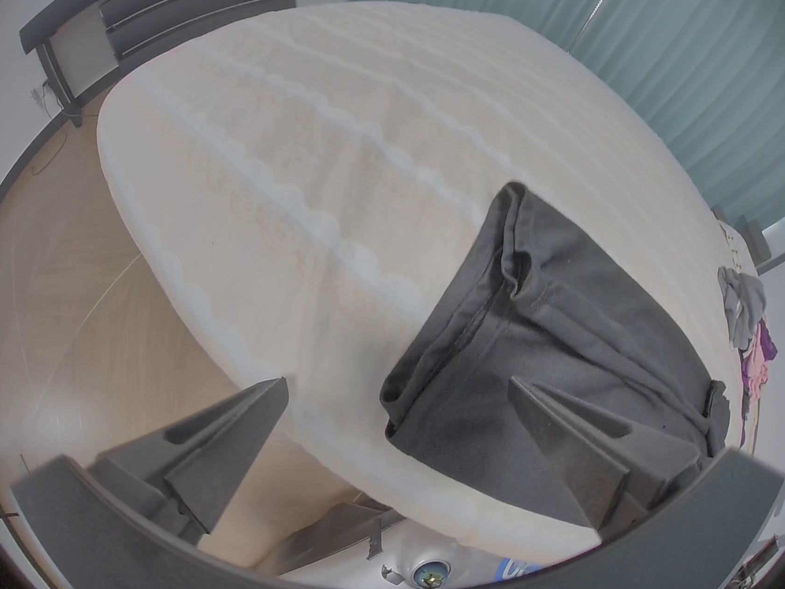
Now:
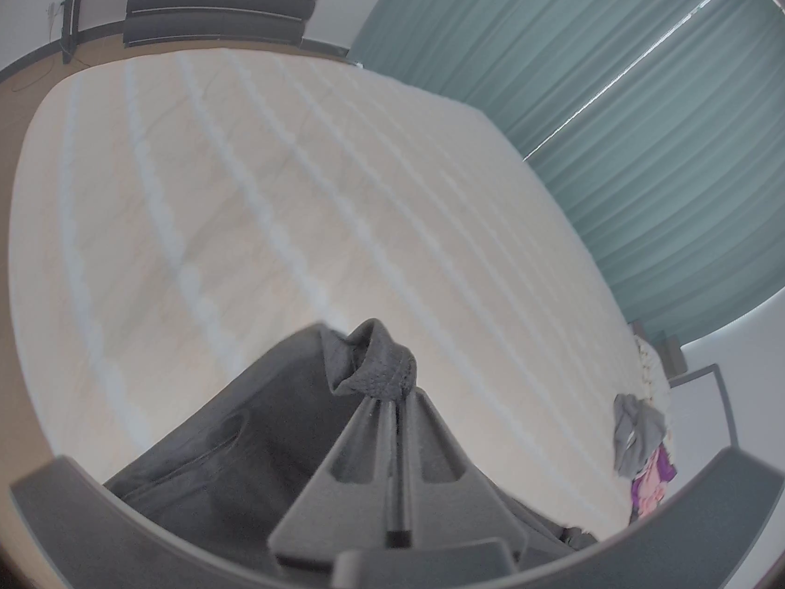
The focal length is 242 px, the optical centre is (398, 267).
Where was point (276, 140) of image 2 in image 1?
[390, 56]
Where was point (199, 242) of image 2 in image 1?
[389, 128]
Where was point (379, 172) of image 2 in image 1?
[481, 70]
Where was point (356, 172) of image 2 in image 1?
[466, 72]
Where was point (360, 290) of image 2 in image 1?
[528, 154]
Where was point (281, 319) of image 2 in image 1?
[488, 177]
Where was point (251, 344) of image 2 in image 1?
[478, 198]
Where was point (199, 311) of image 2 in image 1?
[423, 177]
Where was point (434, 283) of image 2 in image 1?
[569, 150]
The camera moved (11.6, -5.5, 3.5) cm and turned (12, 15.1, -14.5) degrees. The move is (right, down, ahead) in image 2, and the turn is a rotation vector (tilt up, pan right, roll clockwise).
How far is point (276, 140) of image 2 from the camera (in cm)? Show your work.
In image 1: (390, 56)
Lens distortion: too large to triangulate
Depth by eye ≈ 23.0 cm
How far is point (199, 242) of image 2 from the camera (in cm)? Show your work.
In image 1: (389, 128)
Lens distortion: too large to triangulate
Depth by eye ≈ 14.7 cm
